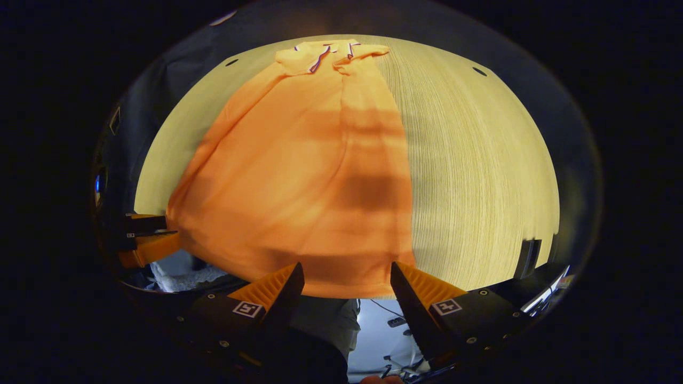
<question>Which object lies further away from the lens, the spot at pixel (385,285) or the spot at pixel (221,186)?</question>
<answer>The spot at pixel (221,186)</answer>
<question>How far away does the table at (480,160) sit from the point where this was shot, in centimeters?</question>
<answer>17.2 cm</answer>
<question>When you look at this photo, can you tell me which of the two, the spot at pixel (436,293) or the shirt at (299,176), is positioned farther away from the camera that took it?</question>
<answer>The shirt at (299,176)</answer>
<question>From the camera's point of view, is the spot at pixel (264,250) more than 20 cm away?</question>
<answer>No</answer>
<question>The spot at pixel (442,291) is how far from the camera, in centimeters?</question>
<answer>8.3 cm</answer>
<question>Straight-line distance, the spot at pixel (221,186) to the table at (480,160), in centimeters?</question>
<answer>34.3 cm</answer>
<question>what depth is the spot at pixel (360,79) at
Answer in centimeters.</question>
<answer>21.1 cm</answer>
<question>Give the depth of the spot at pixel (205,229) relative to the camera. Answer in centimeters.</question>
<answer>16.5 cm</answer>
